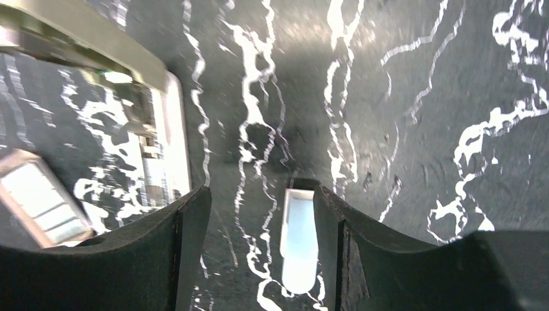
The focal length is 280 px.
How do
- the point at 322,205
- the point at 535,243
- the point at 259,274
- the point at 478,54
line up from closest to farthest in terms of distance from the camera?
1. the point at 535,243
2. the point at 322,205
3. the point at 478,54
4. the point at 259,274

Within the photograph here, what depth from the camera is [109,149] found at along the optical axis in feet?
0.687

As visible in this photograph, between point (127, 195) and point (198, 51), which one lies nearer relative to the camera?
point (198, 51)

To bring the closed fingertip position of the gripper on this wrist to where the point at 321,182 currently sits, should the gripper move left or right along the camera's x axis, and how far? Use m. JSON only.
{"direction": "right", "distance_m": 0.042}

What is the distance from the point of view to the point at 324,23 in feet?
0.568

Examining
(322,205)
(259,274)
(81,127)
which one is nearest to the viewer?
(322,205)

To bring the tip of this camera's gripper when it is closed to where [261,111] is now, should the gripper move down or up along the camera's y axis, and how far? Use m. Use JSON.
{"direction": "up", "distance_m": 0.050}

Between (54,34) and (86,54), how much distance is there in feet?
0.058

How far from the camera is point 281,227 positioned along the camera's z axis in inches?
8.71

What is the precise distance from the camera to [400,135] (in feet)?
0.630

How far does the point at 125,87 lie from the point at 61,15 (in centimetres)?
5.9

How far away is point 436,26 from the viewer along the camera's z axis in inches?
6.69

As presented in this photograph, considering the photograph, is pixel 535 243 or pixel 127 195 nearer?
pixel 535 243

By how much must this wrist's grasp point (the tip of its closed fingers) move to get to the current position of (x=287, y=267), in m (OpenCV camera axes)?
(0.016, 0.054, 0.036)

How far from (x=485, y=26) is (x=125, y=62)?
0.203 meters

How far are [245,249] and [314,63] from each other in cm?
15.3

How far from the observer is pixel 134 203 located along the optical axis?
22.3cm

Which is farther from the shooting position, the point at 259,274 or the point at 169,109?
the point at 259,274

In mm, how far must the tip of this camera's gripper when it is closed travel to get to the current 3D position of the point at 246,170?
60

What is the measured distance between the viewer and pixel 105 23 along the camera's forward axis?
113 millimetres

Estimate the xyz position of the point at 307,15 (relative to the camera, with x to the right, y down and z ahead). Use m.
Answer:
(0.020, -0.088, 0.173)

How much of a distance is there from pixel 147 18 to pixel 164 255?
0.158 meters

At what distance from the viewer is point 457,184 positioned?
201mm

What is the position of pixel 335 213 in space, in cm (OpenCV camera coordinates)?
(2.2, 2.0, 10.0)

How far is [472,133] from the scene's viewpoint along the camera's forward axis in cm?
18.9

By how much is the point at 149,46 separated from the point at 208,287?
0.199 meters

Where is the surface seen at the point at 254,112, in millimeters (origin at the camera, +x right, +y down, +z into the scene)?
(-14, -32, 194)
